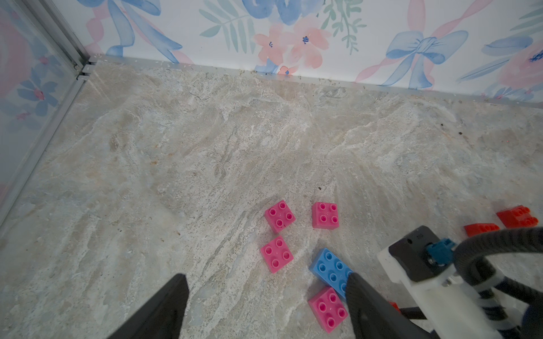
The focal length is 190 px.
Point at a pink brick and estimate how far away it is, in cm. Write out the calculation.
Position in the image: (276, 254)
Edges: (266, 261), (287, 247)
Span in pixels = sqrt((287 - 266)^2 + (261 - 247)^2) = 25 px
Physical span: about 3.2 cm
Distance = focal length * physical span / span in pixels = 190 * 3.2 / 25 = 24.3 cm
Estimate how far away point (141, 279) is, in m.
0.230
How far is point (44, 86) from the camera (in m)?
0.337
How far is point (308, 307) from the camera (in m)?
0.236
